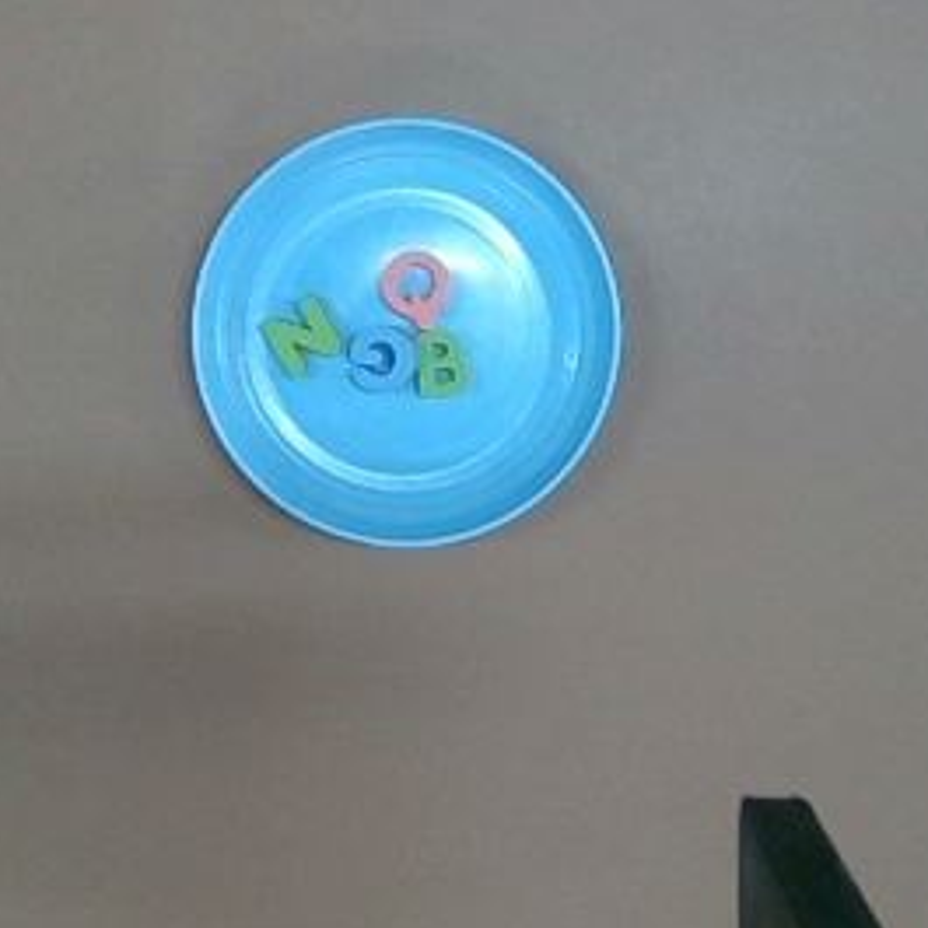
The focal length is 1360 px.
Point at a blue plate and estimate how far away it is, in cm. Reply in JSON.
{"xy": [407, 309], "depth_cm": 64.0}
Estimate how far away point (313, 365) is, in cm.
64.0
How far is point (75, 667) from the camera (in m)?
0.652
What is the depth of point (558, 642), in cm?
65.3
